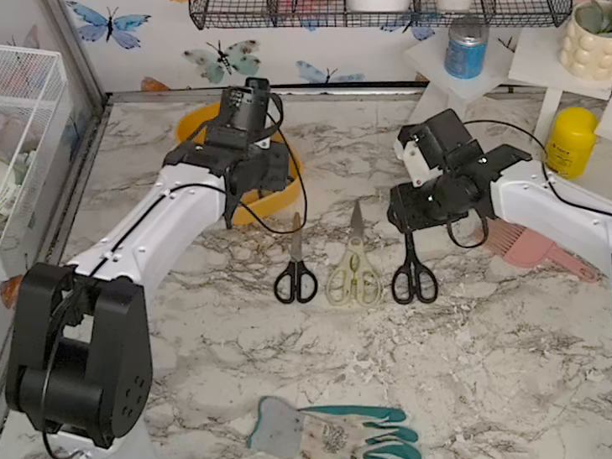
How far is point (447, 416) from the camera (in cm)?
85.9
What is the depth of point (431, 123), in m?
0.781
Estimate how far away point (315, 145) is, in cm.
116.6
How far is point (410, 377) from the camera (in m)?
0.892
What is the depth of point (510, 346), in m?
0.923
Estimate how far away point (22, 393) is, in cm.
48.5
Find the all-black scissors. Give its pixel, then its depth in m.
(410, 281), 0.983 m
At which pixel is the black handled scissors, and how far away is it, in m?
(298, 280), 0.983 m
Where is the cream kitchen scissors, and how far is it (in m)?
(355, 276), 0.983 m
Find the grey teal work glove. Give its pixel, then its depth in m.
(320, 440), 0.821 m
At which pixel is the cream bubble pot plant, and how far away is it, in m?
(594, 48), 0.891 m
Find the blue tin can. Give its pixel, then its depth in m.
(468, 41), 0.985 m
